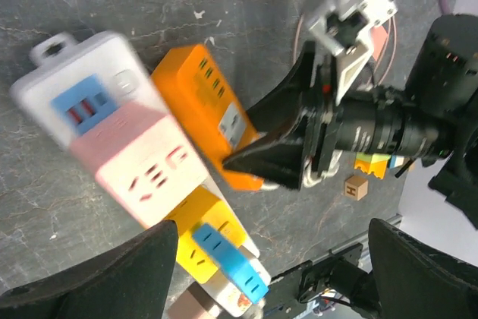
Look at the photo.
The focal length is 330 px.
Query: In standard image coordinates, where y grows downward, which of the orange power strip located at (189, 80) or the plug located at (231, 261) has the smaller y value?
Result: the orange power strip
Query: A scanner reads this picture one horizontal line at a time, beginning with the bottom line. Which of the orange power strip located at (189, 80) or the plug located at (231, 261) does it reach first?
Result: the plug
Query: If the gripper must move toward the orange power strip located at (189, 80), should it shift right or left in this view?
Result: left
